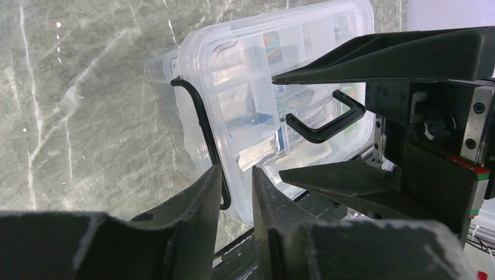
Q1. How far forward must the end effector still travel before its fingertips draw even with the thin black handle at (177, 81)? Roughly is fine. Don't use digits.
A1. six centimetres

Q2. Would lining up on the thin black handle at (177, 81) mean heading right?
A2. nope

